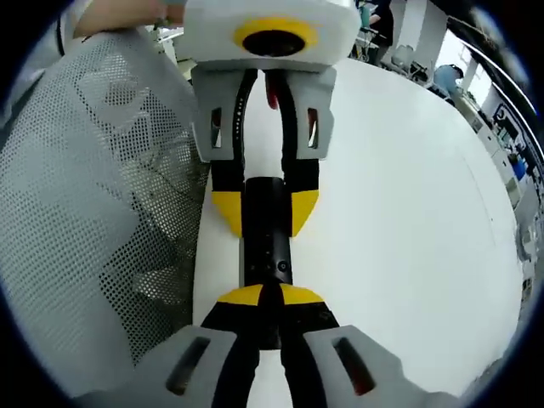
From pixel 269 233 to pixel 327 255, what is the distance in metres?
0.06

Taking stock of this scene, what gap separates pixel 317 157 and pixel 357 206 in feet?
0.30

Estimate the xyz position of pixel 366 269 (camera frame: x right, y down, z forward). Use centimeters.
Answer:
(9.3, 6.5, 14.7)

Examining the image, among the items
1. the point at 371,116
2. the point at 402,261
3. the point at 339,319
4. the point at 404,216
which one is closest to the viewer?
the point at 339,319

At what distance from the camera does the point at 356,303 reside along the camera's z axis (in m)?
0.13

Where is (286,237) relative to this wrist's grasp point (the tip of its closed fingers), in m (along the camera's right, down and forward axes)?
(0.003, -0.025, 0.028)

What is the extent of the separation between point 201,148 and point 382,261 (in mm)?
192

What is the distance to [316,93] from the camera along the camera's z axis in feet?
0.32

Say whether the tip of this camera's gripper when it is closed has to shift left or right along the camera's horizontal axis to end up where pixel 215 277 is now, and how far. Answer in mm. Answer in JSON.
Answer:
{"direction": "left", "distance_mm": 60}

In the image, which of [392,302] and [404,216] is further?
[404,216]

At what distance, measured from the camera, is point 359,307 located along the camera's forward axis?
130mm

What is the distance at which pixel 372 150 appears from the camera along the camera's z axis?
0.22 meters

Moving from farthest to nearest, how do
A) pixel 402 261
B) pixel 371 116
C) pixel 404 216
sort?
1. pixel 371 116
2. pixel 404 216
3. pixel 402 261

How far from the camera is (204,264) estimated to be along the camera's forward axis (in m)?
0.15

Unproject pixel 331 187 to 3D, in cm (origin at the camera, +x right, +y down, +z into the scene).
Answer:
(6.7, -1.7, 19.0)

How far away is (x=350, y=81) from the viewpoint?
0.35 metres

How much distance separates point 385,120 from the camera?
266 mm

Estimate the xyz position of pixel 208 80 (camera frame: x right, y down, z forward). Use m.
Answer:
(-0.039, -0.077, 0.088)

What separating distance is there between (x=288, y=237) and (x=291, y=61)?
136 millimetres

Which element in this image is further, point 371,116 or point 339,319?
point 371,116

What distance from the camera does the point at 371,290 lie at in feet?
0.45

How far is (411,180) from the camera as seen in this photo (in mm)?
199

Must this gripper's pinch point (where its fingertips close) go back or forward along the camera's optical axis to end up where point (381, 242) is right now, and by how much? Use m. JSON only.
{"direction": "forward", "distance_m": 0.031}

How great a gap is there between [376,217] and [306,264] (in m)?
0.10

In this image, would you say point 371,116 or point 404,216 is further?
point 371,116

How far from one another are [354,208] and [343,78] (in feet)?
1.27

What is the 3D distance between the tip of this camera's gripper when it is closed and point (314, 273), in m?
0.03
